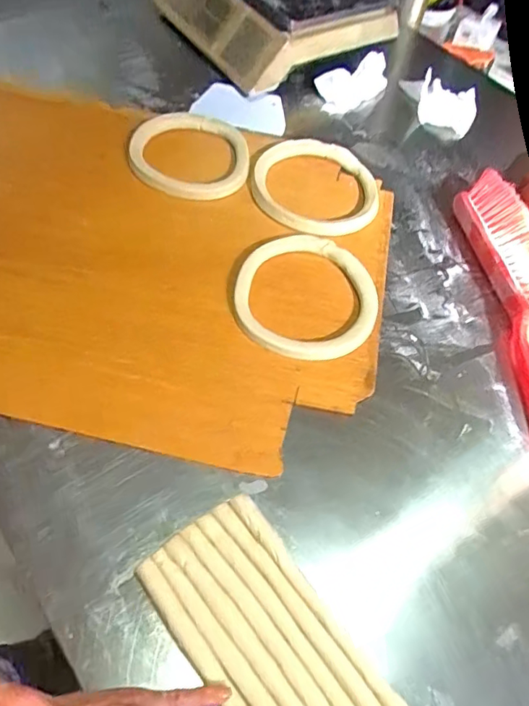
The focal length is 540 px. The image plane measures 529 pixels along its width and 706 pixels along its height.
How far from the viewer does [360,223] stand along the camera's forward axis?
75.4cm

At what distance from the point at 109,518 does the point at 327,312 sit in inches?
13.55

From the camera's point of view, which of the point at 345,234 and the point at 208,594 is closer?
the point at 208,594

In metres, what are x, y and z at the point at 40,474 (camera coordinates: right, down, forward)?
(-0.211, 0.115, 0.504)

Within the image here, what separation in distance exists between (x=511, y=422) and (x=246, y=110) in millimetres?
677

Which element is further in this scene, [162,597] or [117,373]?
[117,373]

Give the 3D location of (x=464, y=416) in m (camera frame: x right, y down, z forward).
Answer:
(0.223, 0.071, 0.597)

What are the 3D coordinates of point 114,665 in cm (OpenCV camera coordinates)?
(-12.0, 25.0, 42.8)

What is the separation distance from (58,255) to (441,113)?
28.34 inches

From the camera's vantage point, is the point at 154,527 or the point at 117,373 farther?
the point at 117,373

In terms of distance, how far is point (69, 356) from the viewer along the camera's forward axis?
0.573m

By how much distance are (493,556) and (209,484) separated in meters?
0.284

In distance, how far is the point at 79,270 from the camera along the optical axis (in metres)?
0.630

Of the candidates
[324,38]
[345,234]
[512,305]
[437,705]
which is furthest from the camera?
[324,38]

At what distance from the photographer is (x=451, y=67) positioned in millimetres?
1416

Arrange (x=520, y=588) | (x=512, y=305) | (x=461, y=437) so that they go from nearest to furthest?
1. (x=520, y=588)
2. (x=461, y=437)
3. (x=512, y=305)

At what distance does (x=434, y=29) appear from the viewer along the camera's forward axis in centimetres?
145.1

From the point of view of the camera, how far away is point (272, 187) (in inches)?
30.31

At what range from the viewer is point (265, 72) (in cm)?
90.3

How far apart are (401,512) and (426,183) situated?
537 mm

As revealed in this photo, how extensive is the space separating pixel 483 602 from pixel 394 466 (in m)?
0.145

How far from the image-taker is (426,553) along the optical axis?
51.2 centimetres

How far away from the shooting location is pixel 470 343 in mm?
655
